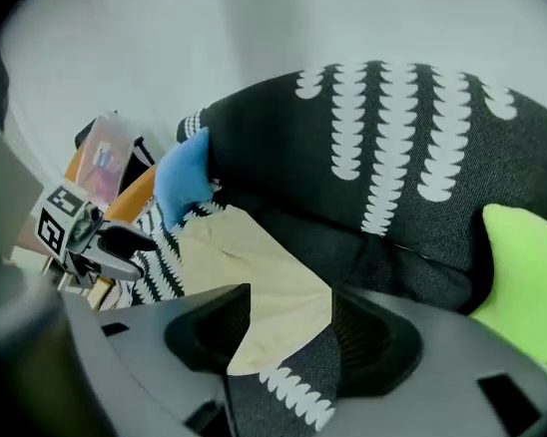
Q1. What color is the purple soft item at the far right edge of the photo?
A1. Green

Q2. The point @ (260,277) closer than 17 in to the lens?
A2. yes

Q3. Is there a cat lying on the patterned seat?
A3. No, there is no cat on the seat.

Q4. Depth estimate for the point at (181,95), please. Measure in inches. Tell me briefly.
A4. Depth: 19.9 in.

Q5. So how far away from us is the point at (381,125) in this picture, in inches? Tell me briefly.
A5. It's about 5.5 in away.

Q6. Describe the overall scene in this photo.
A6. A gripper's dark fingers are in the foreground, with a beige piece of fabric in front of a black seat decorated with a white pattern. A blue soft item and a bright green one are also on the seat. At the left, another gripper with black-and-white square markers is visible near a translucent pinkish container, against a pale wall.

